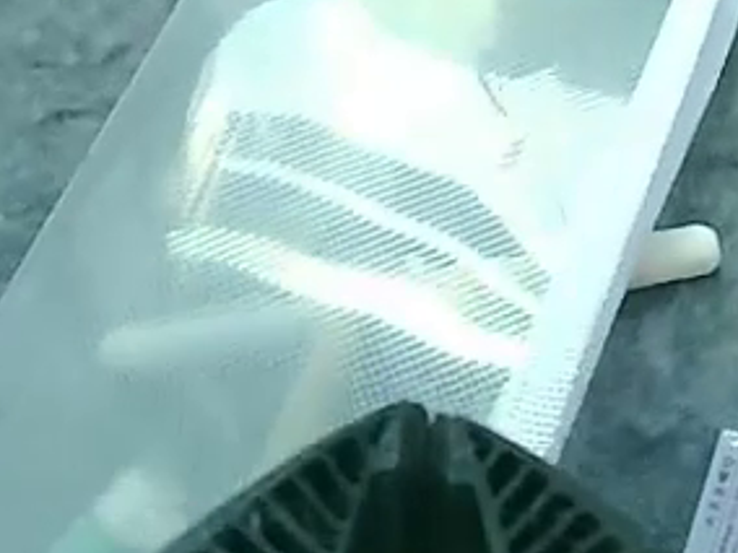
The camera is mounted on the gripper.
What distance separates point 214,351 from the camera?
0.27 meters
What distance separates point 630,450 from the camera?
0.24 meters
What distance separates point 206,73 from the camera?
0.30 meters
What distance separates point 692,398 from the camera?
0.24 meters
